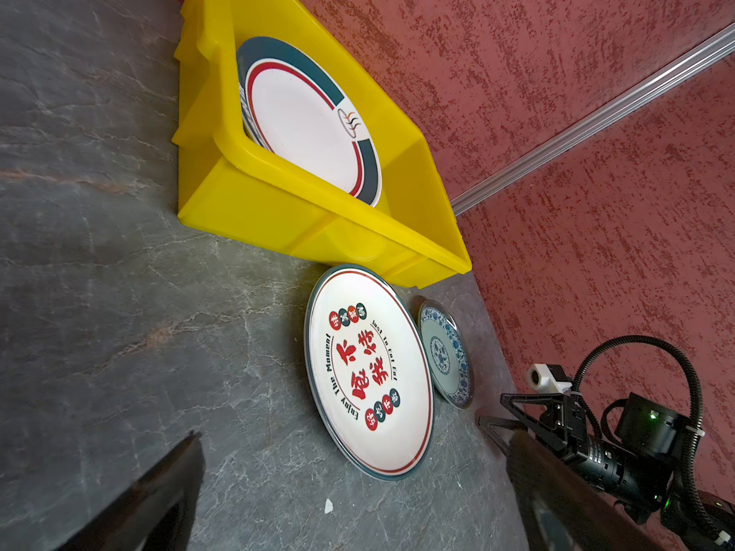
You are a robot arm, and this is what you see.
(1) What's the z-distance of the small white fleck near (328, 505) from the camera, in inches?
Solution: 9.2 inches
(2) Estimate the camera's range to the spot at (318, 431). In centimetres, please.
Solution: 25.4 centimetres
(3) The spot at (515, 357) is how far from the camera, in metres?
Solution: 0.793 metres
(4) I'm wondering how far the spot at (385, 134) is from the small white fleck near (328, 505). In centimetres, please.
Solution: 45.6 centimetres
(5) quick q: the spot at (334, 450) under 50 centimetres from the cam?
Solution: yes
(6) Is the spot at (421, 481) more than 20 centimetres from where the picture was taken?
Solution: yes
